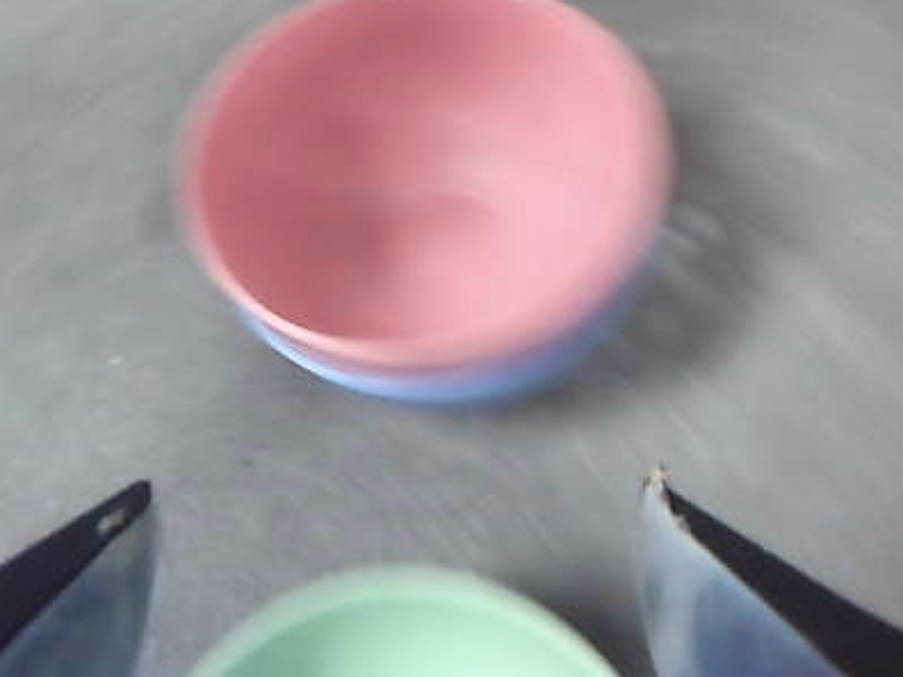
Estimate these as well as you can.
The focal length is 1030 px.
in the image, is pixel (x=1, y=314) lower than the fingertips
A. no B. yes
A. no
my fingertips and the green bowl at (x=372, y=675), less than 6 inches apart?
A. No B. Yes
A. No
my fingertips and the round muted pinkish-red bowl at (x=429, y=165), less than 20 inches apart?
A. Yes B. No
A. Yes
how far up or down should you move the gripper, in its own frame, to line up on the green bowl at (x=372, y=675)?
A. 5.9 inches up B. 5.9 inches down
B. 5.9 inches down
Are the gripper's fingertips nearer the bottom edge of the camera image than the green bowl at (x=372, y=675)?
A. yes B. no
B. no
